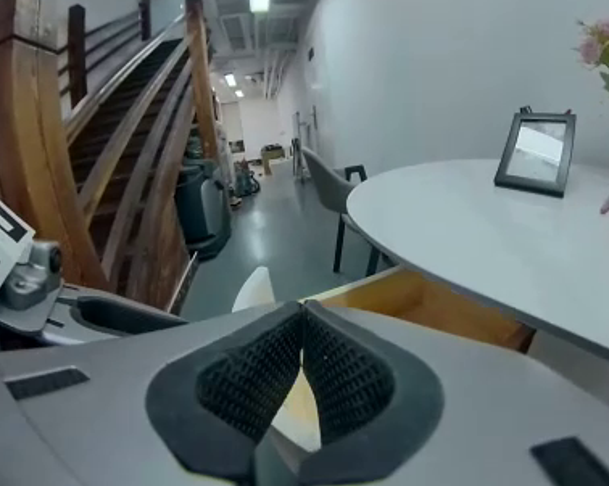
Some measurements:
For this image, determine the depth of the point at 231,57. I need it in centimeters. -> 315.3 cm.
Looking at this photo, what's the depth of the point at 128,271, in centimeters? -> 101.1 cm.
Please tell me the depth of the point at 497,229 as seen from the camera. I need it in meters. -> 0.239 m.
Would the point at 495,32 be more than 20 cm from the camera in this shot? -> Yep.
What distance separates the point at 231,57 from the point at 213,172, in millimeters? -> 2814 mm.
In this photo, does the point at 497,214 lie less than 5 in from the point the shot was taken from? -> Nope.
